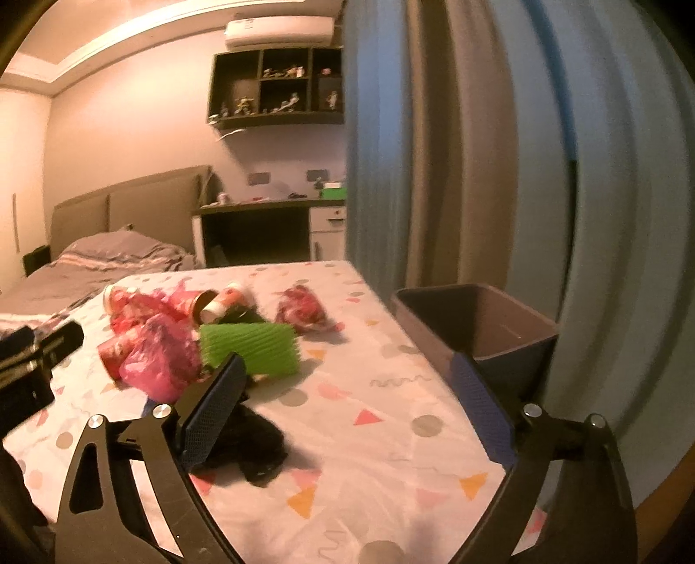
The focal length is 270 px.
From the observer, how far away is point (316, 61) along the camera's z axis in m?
1.456

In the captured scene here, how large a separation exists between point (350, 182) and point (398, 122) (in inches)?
27.40

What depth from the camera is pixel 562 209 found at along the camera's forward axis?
0.992 feet

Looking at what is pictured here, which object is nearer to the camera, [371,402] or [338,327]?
[371,402]

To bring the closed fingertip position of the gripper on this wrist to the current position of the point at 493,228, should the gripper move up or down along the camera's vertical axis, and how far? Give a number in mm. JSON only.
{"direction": "up", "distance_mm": 146}

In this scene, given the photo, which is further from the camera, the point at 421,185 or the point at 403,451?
the point at 421,185

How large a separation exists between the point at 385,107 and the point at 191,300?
2.627 feet

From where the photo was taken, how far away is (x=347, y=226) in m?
1.472

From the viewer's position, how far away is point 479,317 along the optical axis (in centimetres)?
51.7

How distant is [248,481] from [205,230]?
161.0cm

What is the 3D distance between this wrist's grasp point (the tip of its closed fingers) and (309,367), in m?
0.218

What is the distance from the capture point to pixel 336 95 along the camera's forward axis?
5.276 ft

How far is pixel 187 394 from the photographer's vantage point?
0.243 ft

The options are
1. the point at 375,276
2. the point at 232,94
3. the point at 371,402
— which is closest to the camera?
the point at 371,402

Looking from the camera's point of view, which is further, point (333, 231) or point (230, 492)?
point (333, 231)

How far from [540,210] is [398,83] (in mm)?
543

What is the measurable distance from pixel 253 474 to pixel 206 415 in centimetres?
16.0

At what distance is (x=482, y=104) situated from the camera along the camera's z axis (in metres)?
0.386

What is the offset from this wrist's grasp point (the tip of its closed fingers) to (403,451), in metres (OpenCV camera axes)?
(0.051, 0.115, 0.075)

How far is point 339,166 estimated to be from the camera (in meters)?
1.984

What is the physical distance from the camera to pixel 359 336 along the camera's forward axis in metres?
0.404

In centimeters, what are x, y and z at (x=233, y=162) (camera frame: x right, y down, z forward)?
(-86.9, -94.3, 179.3)

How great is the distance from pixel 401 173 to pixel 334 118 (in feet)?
4.545

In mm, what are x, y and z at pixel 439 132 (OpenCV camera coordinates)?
(209, -339, 504)

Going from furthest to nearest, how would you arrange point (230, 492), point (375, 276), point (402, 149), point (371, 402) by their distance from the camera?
point (375, 276) > point (402, 149) > point (371, 402) > point (230, 492)

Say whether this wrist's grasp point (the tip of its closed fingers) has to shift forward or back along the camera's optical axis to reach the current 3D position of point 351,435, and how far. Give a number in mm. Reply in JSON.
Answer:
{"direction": "forward", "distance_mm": 98}

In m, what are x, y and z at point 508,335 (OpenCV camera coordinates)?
(0.308, 0.098, 0.435)
